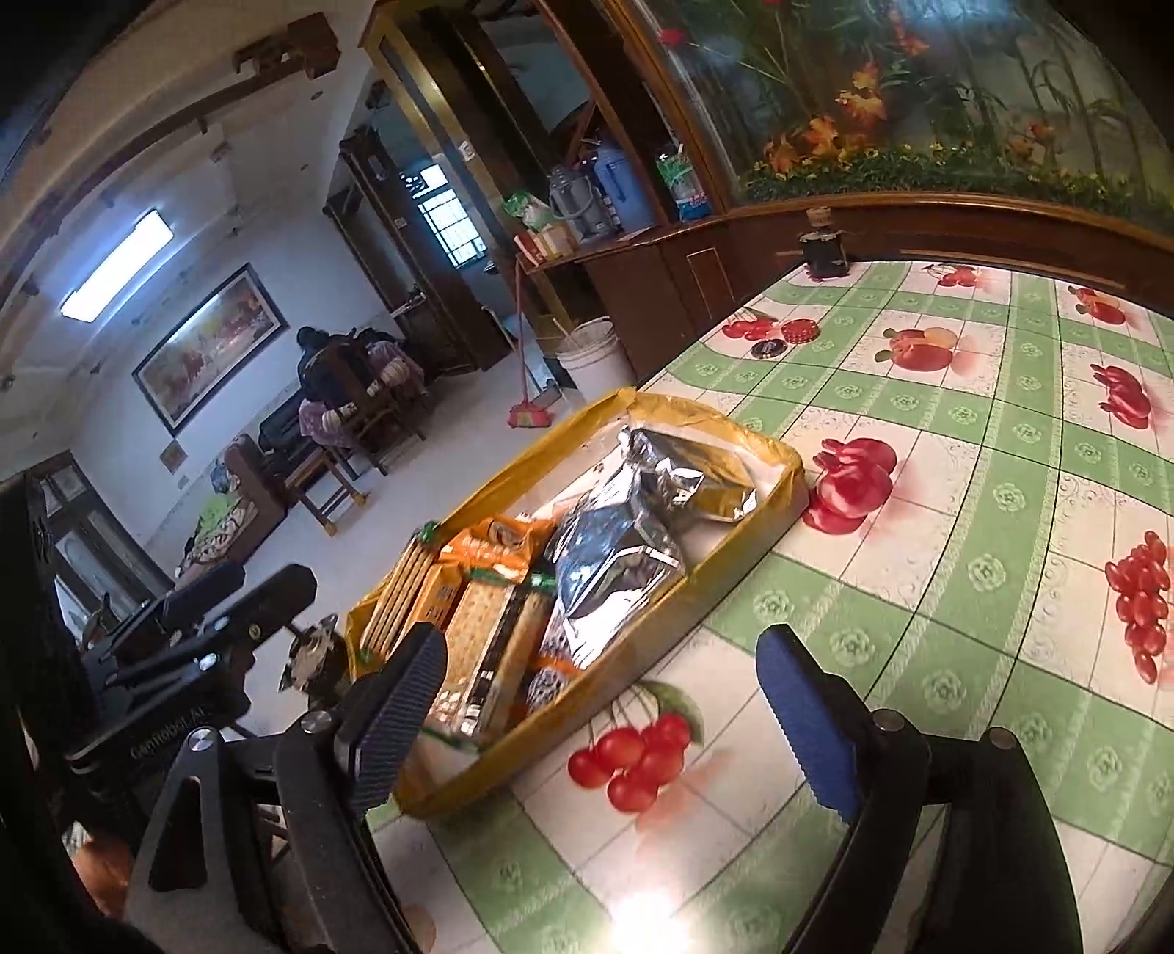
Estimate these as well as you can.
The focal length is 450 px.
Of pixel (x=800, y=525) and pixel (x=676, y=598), pixel (x=676, y=598) is higher.
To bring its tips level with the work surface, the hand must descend four inches.
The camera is eight inches above the work surface.
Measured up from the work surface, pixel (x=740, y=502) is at one inch.
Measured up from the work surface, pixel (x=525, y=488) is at one inch.
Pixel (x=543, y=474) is one inch above the work surface.
